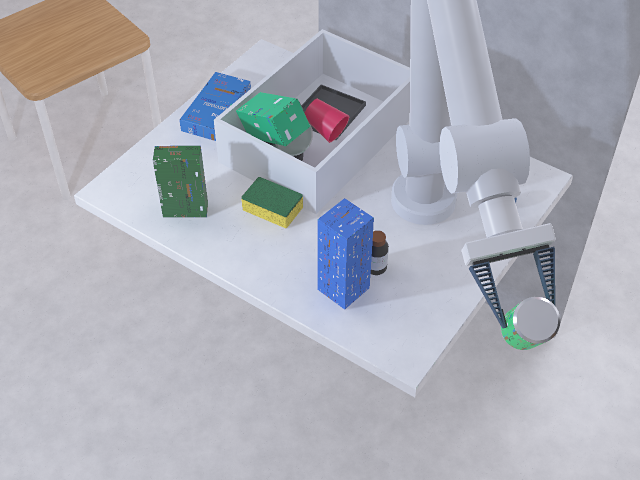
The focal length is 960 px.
distance from camera to the box at pixel (x=180, y=181)? ~1.87m
how far is it the box at pixel (x=180, y=181) to pixel (x=128, y=475) ~1.03m
between the bottle at pixel (x=379, y=253) and pixel (x=128, y=475) which is further from camera pixel (x=128, y=475)
